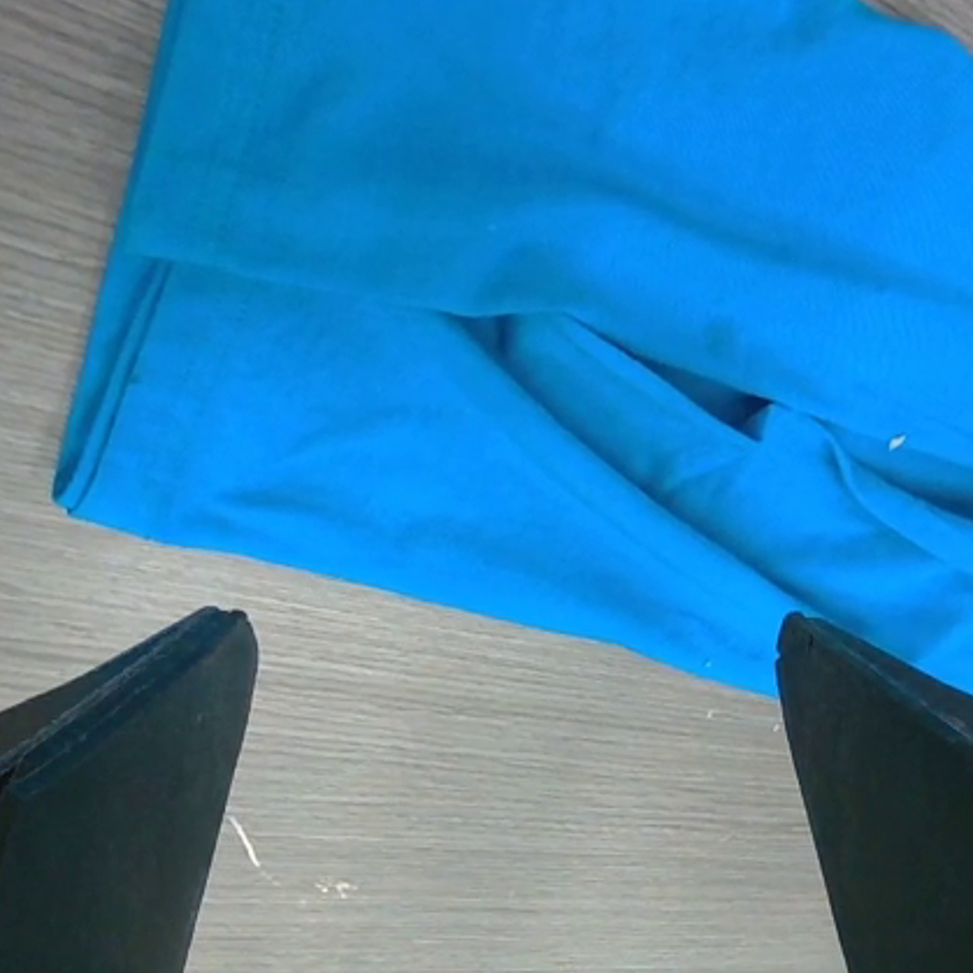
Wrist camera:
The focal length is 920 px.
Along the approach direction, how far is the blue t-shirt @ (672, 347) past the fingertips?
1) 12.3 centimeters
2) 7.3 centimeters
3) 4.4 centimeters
1
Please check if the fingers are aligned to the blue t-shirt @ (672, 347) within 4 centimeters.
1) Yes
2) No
2
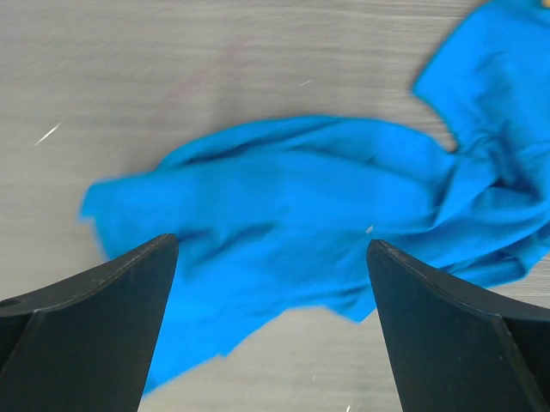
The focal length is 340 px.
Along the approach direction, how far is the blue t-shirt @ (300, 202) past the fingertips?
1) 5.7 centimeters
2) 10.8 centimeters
2
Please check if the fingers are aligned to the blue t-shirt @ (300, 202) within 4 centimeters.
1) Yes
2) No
2
